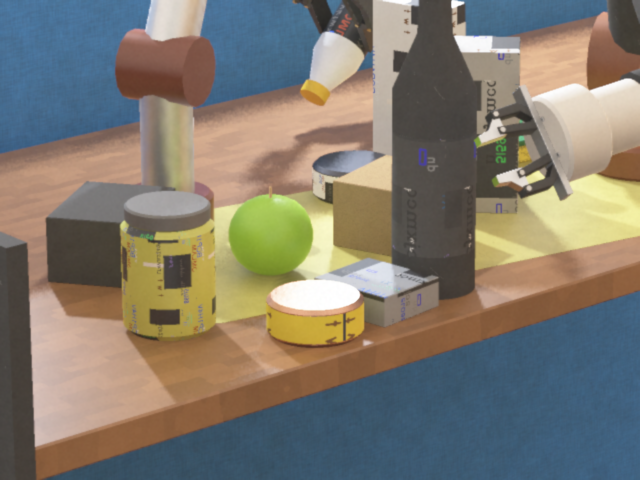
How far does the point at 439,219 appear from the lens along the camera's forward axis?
8.738 feet

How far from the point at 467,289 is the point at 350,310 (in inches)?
6.61

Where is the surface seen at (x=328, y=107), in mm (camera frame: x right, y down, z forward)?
(9, -146, 3294)

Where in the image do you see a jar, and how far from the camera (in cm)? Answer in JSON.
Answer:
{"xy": [168, 266], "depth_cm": 256.2}

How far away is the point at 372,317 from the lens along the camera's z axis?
2625 millimetres

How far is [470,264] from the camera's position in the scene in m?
2.696

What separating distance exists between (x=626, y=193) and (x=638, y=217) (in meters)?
0.078

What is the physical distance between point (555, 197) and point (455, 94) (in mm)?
372

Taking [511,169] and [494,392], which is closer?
[511,169]

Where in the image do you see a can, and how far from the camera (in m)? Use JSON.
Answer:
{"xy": [315, 314], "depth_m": 2.559}

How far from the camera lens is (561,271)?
9.061 ft

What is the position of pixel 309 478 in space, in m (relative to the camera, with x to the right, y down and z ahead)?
(-0.012, 0.284, 3.559)

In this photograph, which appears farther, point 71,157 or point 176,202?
point 71,157

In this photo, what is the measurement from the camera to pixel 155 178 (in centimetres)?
285.7

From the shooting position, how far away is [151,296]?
2.573m

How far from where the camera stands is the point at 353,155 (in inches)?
117.94

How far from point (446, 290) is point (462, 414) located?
3.407ft

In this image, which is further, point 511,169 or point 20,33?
point 20,33

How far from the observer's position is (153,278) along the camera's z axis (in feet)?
8.422
